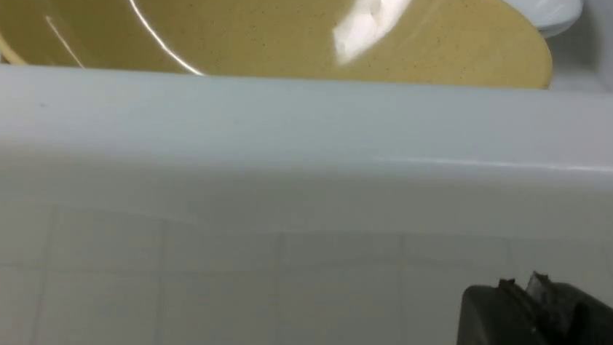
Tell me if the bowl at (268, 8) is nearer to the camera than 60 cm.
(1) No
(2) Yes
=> (2) Yes
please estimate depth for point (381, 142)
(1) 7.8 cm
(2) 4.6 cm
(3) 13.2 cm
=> (3) 13.2 cm
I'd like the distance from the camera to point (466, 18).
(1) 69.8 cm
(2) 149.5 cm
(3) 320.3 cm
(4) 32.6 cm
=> (4) 32.6 cm
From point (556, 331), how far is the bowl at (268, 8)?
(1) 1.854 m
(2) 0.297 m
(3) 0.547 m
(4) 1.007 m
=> (2) 0.297 m
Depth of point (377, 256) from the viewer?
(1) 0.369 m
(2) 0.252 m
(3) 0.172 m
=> (3) 0.172 m
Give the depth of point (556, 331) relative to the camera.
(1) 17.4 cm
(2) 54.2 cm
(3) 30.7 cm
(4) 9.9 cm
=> (4) 9.9 cm
